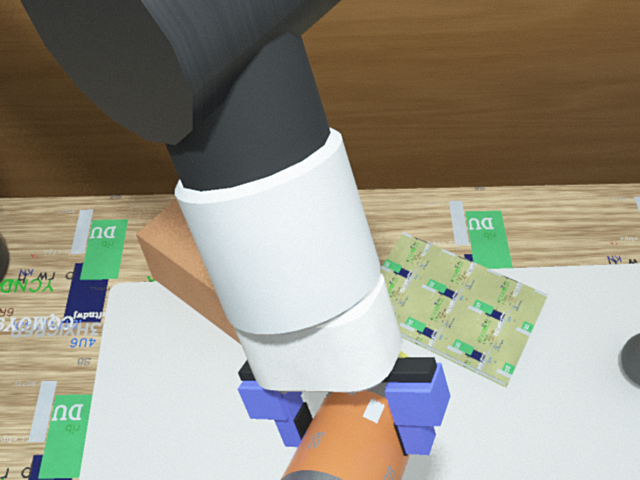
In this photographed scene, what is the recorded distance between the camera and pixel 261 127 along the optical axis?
0.254 m

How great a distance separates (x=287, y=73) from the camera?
0.256 meters

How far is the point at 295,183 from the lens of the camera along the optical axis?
10.25 inches

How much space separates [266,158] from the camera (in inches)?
10.14

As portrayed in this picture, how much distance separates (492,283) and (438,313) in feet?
0.237

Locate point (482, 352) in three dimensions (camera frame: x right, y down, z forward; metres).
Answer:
(0.166, 0.115, 0.736)

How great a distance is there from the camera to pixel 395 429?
1.074 ft

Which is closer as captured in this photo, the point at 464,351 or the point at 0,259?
the point at 464,351

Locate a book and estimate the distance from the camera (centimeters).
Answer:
(460, 308), 76.6 centimeters

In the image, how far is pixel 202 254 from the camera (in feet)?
0.945

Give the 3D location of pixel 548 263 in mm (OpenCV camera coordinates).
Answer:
(258, 27, 811)

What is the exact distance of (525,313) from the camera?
76.1cm

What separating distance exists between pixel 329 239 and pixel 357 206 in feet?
0.074

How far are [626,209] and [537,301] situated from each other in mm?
186

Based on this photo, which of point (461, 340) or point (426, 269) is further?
point (426, 269)

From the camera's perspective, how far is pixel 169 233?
735 millimetres

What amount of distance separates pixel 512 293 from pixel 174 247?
361 mm

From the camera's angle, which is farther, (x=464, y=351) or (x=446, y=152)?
(x=446, y=152)
